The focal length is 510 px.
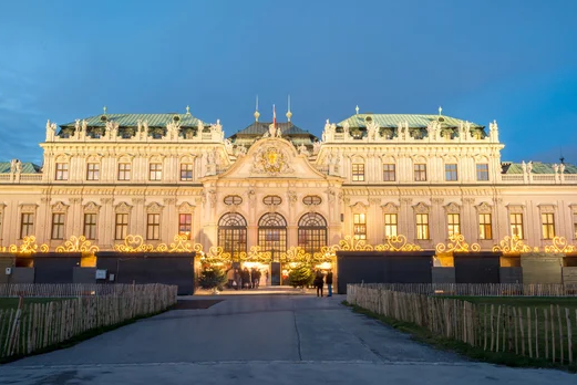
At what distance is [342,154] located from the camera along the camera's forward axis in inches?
2214

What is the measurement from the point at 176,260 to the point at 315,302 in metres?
12.9

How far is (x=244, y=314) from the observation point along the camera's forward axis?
2205cm

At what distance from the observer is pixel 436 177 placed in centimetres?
5644

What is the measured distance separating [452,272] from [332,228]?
14474 mm

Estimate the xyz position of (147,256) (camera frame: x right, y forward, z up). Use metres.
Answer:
(-10.65, 38.14, -4.82)

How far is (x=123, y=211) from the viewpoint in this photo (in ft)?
179

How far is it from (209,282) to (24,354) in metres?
28.6

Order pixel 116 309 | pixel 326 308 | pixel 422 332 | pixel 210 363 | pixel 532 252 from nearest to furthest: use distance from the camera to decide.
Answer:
1. pixel 210 363
2. pixel 422 332
3. pixel 116 309
4. pixel 326 308
5. pixel 532 252

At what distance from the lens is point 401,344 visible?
1385 centimetres

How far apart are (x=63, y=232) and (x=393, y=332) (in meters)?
46.4

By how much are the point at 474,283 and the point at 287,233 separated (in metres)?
19.2

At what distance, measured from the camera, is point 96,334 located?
1612 centimetres

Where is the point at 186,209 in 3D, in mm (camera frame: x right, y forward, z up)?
(-11006, 54601, -1857)

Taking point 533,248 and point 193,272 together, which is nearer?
point 193,272

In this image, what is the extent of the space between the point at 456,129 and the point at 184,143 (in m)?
30.8

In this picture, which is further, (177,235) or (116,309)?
(177,235)

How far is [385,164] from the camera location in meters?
56.9

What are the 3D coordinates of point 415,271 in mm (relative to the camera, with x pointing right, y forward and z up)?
(9672, 38958, -6029)

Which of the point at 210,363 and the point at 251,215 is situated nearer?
the point at 210,363

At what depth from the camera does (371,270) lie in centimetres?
3888

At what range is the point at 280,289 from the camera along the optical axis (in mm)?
43192

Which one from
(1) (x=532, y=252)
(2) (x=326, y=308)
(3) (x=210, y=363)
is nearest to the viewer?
(3) (x=210, y=363)
